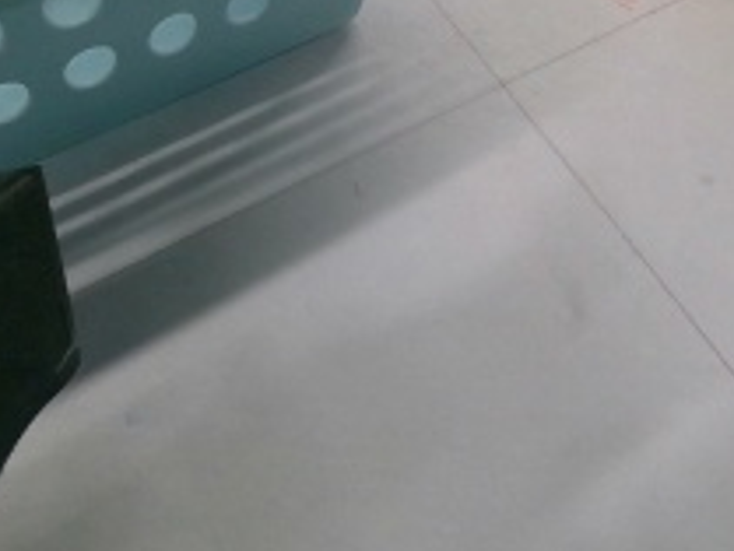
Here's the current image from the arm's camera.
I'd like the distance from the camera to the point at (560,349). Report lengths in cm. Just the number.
13.8

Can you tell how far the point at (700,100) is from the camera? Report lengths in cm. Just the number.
16.8

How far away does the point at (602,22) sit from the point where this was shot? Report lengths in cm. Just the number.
17.3

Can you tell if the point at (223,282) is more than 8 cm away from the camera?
Yes

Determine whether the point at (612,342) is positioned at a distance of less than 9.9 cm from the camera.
No

